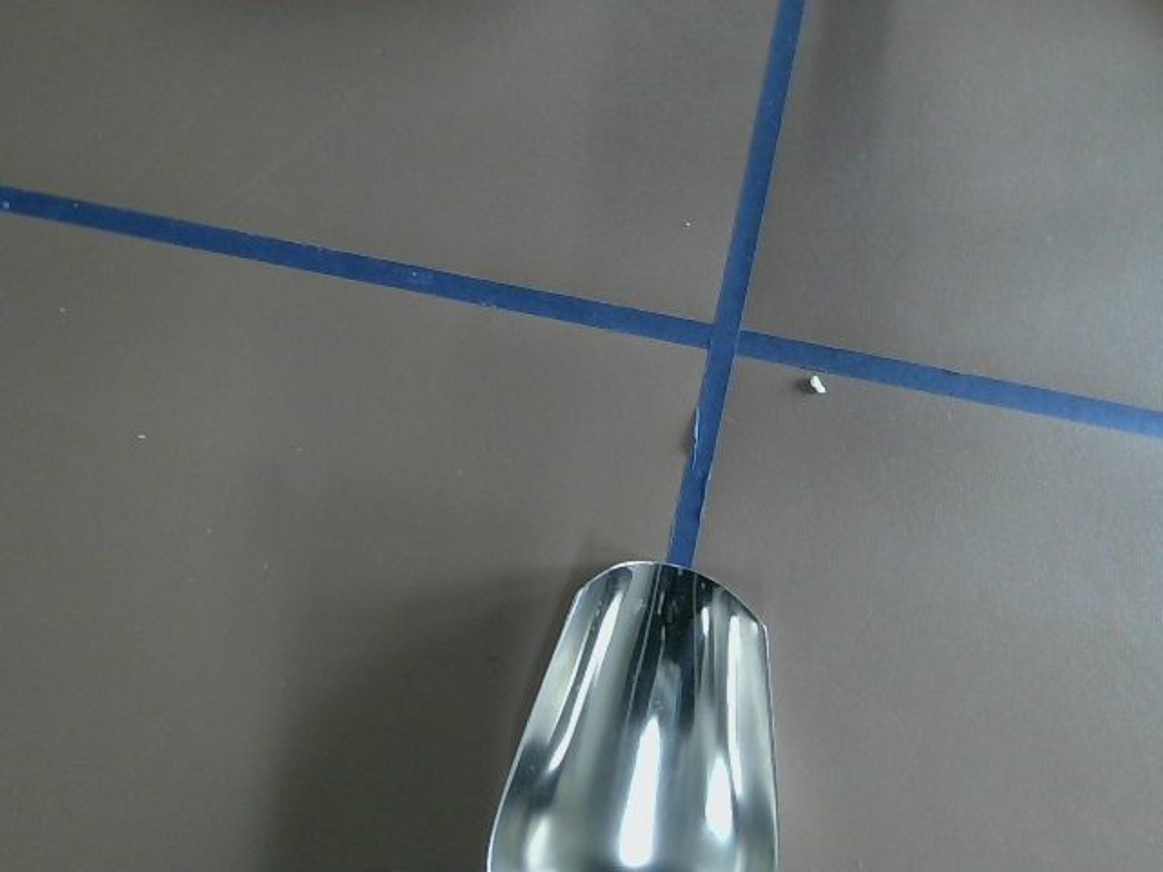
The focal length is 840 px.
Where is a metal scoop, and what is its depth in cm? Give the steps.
Pixel: (644, 767)
Endpoints: (529, 716), (771, 716)
Size in pixels = 771 - 529 = 242 px
Physical size ≈ 8.8 cm
Depth = focal length · physical size / size in pixels = 840 · 8.8 / 242 = 30.5 cm
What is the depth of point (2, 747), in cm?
32.2
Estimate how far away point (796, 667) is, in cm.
32.0
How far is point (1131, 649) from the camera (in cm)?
31.8
